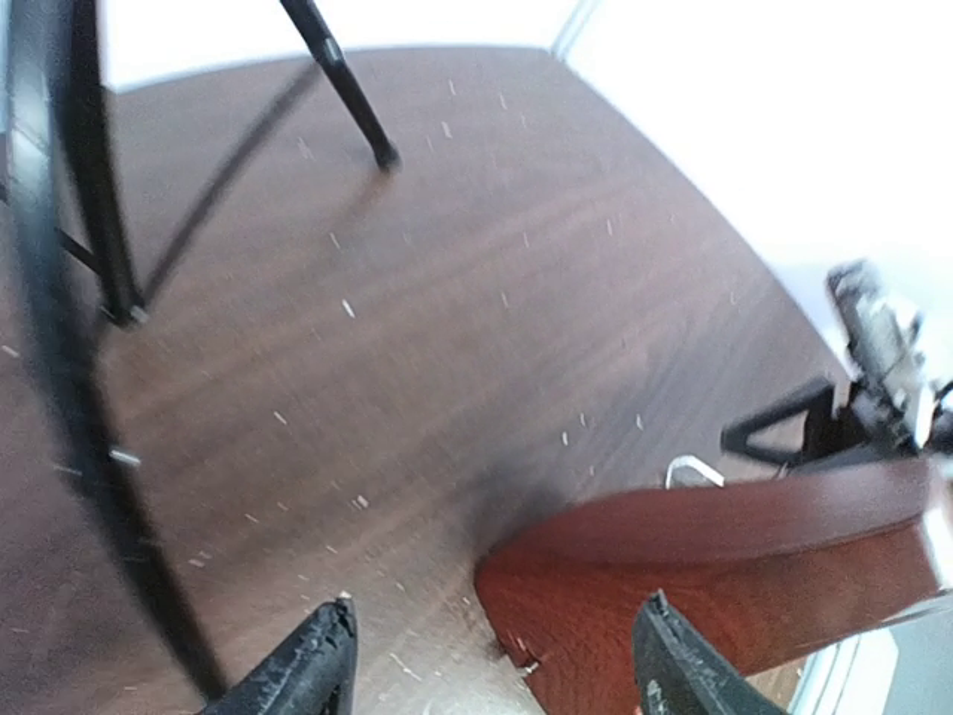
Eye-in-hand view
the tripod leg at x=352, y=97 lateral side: left
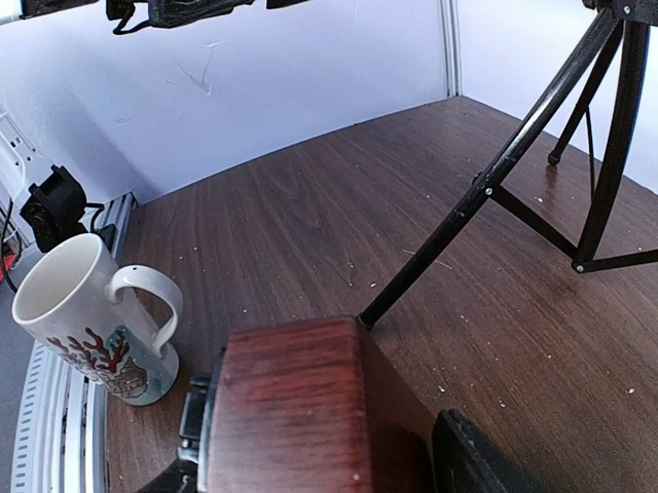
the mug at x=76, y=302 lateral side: left
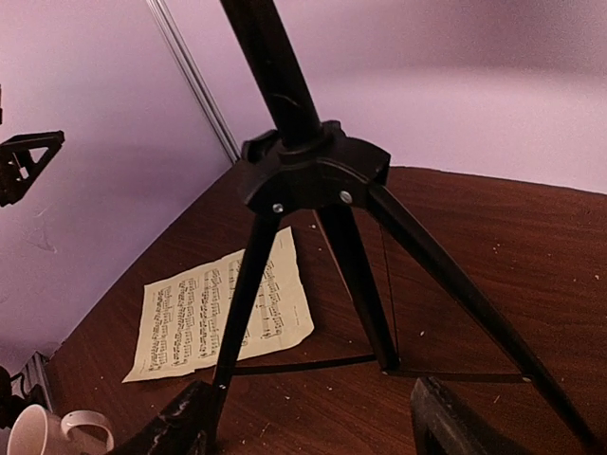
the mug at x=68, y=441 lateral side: left
